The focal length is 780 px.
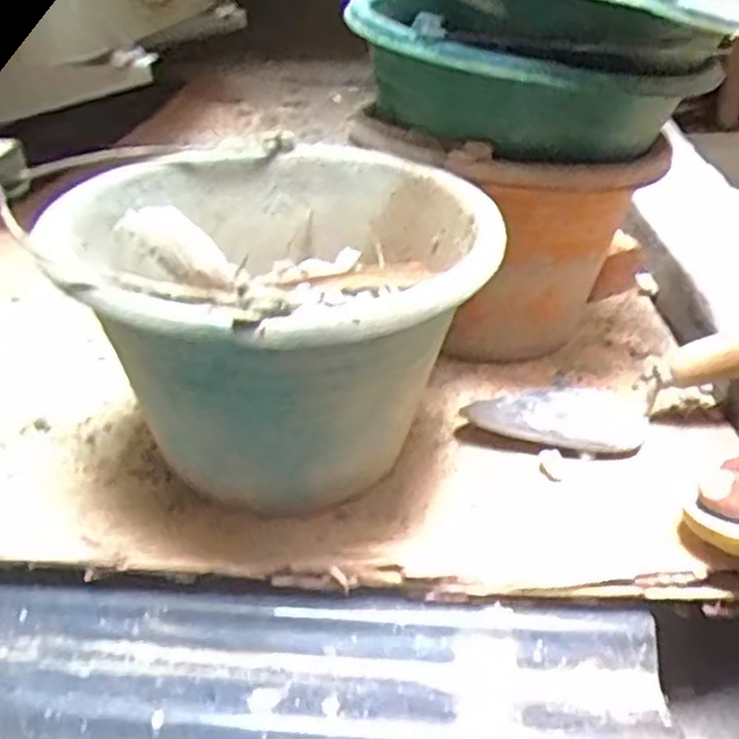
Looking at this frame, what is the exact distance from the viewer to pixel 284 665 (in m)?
0.432

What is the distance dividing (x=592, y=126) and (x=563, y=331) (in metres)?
0.200

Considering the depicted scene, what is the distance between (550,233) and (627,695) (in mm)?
323

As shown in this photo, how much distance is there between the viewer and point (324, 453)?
0.447 meters

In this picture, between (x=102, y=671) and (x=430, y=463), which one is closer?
(x=102, y=671)

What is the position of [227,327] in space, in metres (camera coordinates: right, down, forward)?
(-0.065, -0.019, 0.352)

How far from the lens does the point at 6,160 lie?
0.455 meters

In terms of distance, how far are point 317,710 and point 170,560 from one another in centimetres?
12.1

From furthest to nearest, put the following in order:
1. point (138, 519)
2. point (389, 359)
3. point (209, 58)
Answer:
1. point (209, 58)
2. point (138, 519)
3. point (389, 359)

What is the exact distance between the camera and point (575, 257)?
61.7 cm

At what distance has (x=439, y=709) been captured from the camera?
401 millimetres

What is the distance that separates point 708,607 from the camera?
1.479 ft

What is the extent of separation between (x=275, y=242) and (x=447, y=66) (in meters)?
0.181

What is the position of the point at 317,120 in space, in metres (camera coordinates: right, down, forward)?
(-0.087, -0.418, 1.303)

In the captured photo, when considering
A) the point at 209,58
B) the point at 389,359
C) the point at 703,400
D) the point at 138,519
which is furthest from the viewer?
the point at 209,58

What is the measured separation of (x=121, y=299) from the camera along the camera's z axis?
36.4 cm

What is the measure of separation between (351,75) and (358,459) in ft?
4.179

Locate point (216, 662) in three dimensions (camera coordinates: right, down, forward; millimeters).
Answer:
(-86, 164, 434)

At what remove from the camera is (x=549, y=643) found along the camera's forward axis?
435 millimetres

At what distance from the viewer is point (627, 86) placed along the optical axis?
51.1 centimetres

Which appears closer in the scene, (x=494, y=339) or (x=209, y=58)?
(x=494, y=339)

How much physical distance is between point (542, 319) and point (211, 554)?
0.345 meters

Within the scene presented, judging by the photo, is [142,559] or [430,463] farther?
[430,463]
